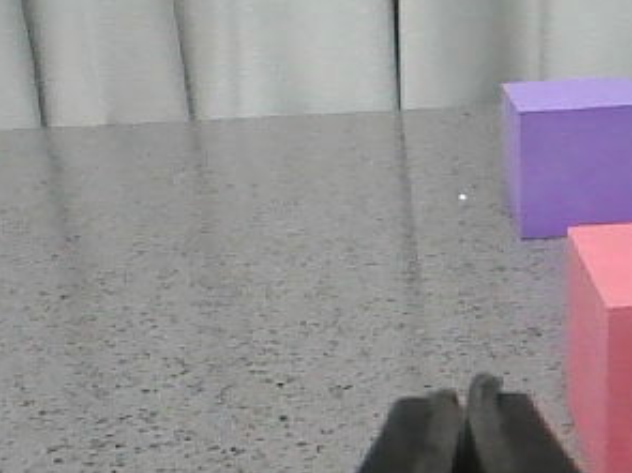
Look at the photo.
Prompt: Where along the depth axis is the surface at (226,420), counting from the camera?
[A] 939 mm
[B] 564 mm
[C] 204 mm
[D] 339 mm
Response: [D]

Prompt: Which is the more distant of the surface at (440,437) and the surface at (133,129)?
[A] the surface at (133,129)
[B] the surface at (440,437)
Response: [A]

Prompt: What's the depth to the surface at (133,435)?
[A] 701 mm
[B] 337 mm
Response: [B]

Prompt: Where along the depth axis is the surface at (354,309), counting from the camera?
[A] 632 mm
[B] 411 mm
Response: [B]

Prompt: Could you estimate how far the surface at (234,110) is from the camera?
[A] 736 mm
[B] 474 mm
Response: [A]

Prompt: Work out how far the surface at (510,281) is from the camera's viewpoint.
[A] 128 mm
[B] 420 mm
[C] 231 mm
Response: [B]

